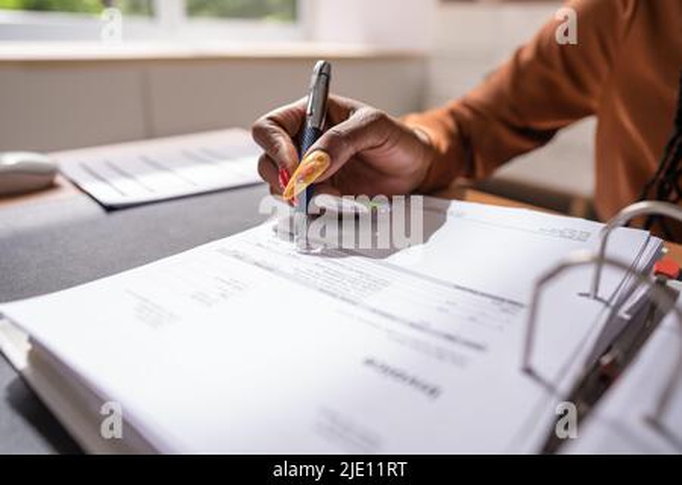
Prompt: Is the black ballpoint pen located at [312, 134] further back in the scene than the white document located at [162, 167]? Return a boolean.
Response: false

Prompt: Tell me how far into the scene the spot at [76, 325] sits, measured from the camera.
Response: 476 millimetres

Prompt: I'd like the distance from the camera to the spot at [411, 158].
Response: 733 millimetres

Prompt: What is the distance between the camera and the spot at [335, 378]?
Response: 439 millimetres

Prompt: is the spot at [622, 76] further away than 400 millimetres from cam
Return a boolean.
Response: true

